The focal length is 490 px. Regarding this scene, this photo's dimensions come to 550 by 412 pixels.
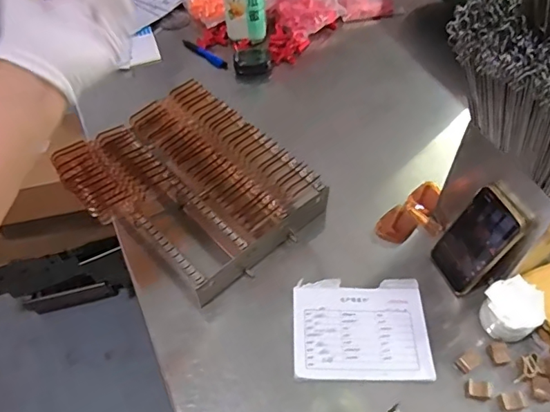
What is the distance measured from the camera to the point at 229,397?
0.605 meters

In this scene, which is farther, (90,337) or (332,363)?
(90,337)

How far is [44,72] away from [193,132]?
35.2 cm

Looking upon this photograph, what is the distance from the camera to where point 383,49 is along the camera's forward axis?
100.0 centimetres

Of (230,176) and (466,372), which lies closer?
(466,372)

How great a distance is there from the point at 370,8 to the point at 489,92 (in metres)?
0.601

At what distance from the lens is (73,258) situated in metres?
1.325

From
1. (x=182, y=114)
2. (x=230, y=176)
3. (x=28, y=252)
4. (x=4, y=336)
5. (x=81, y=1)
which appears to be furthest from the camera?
(x=4, y=336)

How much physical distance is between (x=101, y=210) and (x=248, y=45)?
496 mm

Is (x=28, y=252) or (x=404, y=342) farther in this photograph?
(x=28, y=252)

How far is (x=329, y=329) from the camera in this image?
64.7 centimetres

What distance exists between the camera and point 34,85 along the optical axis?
401mm

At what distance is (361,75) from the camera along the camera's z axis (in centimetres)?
95.3

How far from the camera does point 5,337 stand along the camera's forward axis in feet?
4.909

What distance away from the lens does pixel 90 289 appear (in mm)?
1531

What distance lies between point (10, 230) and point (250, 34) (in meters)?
0.690

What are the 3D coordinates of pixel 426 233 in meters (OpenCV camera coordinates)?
(0.230, 0.041, 0.741)

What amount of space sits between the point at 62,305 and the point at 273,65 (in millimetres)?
1062

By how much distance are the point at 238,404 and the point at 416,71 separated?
26.02 inches

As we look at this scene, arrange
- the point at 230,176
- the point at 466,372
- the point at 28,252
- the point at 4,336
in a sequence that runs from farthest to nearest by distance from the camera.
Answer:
1. the point at 4,336
2. the point at 28,252
3. the point at 230,176
4. the point at 466,372

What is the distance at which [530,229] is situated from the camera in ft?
1.920

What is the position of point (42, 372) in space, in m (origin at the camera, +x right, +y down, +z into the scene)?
(-0.706, 0.506, 1.480)

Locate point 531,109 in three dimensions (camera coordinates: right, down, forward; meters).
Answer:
(0.256, -0.096, 0.486)
